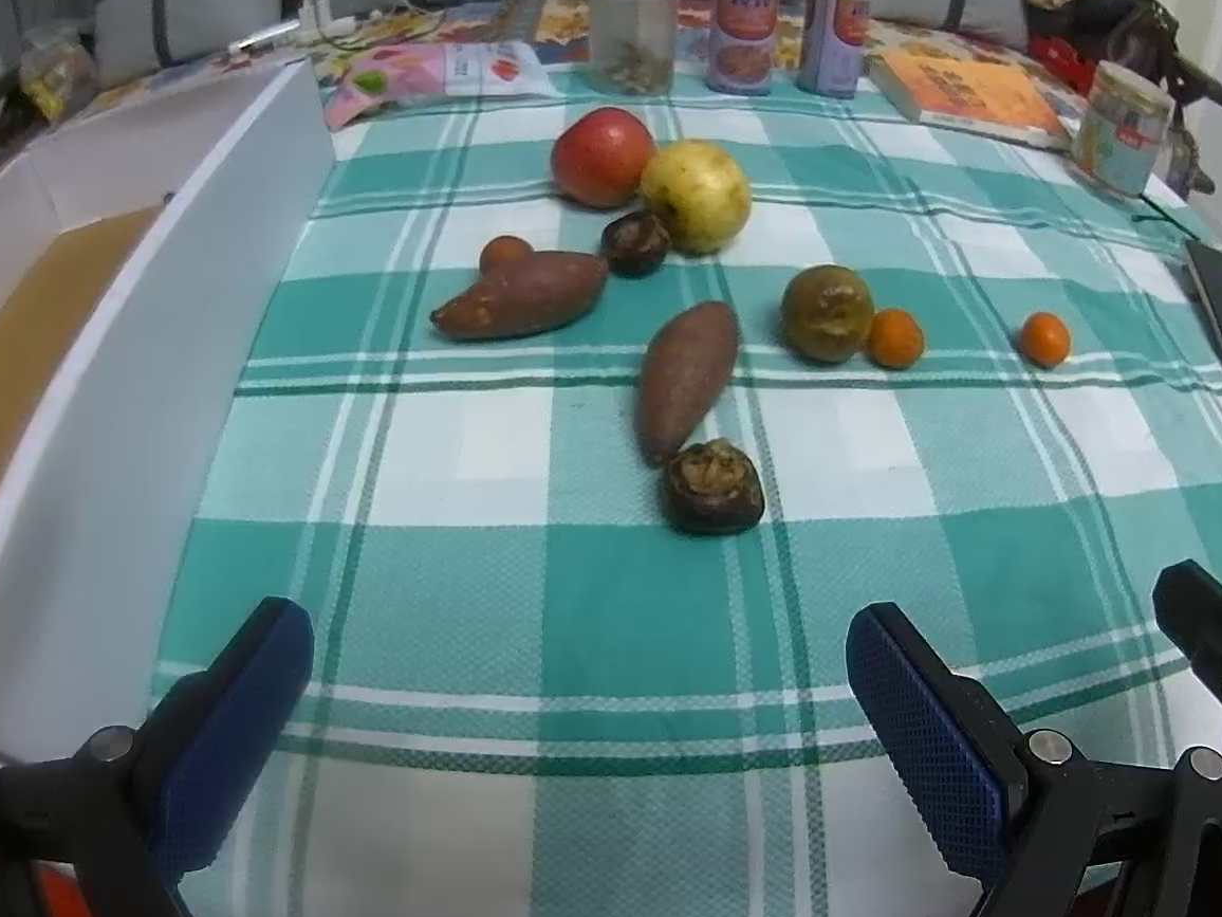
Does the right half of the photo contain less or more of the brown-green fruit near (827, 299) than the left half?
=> More.
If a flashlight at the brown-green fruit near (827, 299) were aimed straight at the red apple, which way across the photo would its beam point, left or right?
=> Left.
